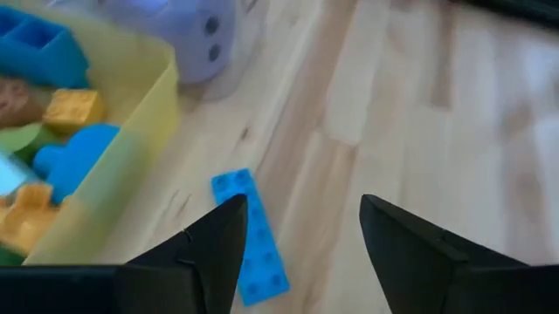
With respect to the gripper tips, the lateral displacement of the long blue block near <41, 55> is 18.5 cm left.
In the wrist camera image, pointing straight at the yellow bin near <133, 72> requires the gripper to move up.
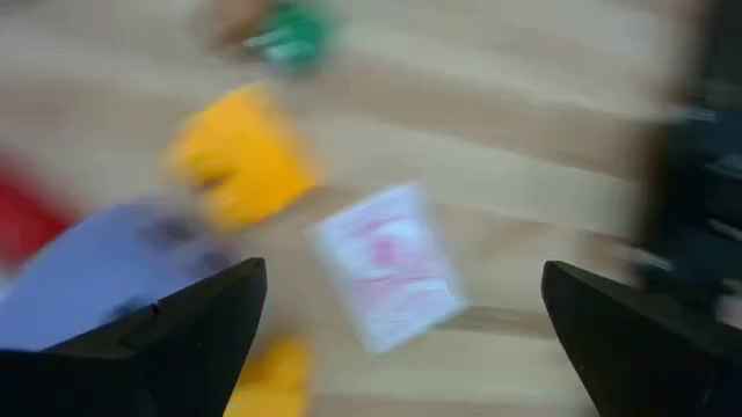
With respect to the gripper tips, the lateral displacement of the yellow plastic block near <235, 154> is 8.1 cm left.
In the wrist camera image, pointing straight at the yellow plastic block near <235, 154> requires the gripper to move up.
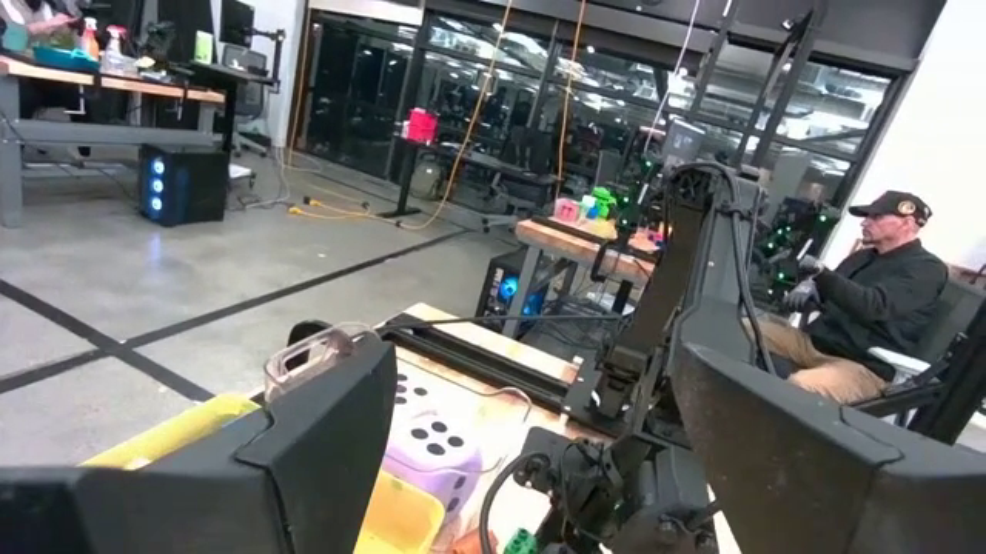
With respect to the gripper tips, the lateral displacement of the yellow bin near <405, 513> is 9.2 cm left.
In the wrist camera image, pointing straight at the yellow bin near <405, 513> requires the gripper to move down.
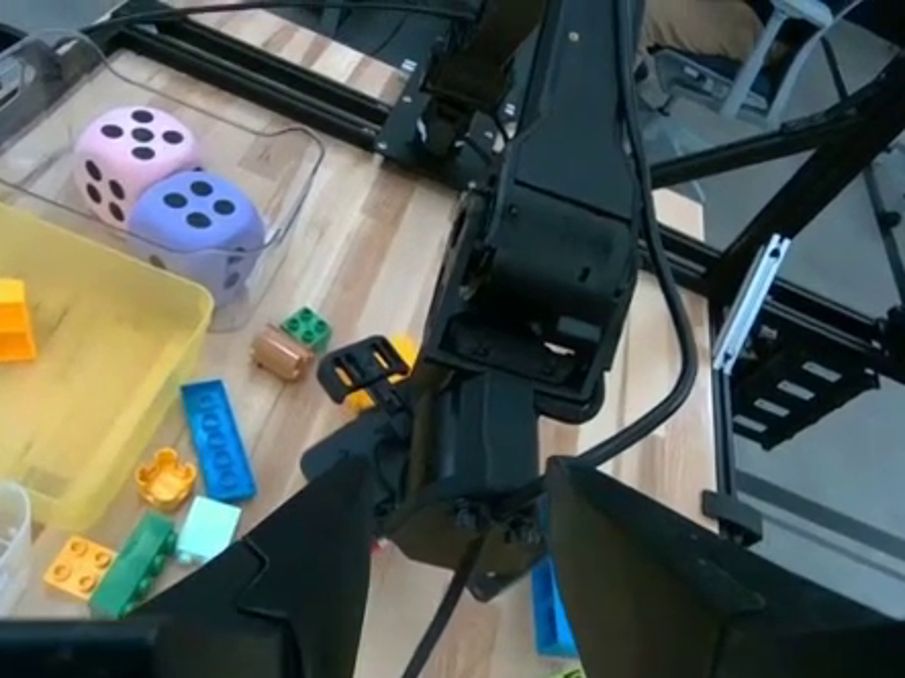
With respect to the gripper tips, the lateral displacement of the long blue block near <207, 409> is 15.7 cm left.
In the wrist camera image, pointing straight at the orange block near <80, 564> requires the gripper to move down.
